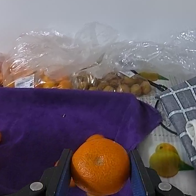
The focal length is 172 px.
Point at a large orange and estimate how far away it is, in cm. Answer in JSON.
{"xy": [100, 166], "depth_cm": 9.8}
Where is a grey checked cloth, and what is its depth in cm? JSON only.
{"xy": [178, 105], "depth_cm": 27.9}
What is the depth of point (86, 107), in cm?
31.9
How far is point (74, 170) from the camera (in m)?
0.101
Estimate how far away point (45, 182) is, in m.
0.080
